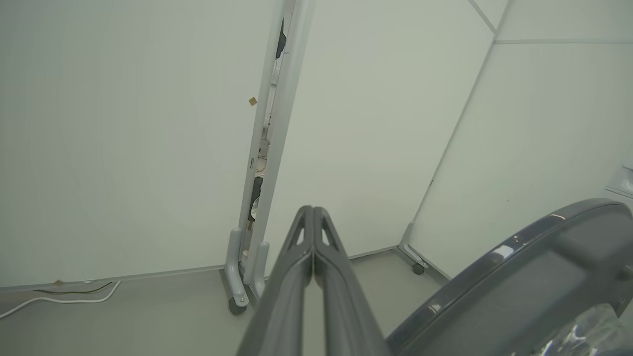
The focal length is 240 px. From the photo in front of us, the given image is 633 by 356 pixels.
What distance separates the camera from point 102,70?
45.4 cm

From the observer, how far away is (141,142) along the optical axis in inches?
21.43

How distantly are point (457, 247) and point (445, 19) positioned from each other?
880 mm

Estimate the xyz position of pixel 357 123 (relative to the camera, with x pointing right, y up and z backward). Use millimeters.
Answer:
(131, 211, -778)

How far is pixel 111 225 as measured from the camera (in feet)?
1.94

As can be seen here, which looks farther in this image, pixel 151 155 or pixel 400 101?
pixel 400 101

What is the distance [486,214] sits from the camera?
963mm

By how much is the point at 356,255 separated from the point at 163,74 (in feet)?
3.05

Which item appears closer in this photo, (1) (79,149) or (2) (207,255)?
(1) (79,149)

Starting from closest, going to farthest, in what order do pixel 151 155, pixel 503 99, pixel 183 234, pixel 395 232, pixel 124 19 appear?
pixel 124 19 < pixel 151 155 < pixel 183 234 < pixel 503 99 < pixel 395 232

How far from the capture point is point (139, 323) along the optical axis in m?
0.64

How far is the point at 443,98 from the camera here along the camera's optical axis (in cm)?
94.4

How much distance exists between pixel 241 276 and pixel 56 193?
52.3cm

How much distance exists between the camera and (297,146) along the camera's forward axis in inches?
26.92

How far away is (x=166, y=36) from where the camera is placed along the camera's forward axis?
0.48 m

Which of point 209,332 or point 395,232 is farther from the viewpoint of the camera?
point 395,232

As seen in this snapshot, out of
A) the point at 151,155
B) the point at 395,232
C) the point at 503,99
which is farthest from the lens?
the point at 395,232

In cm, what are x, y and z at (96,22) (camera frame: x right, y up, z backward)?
(-40.5, 30.9, -41.9)

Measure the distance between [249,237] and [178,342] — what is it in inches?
13.14

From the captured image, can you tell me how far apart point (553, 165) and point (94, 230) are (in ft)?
4.49

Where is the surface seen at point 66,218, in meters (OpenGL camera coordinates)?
(-0.574, -0.066, -0.530)

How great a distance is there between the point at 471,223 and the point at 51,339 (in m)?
1.38

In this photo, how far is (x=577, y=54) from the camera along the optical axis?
0.73 meters
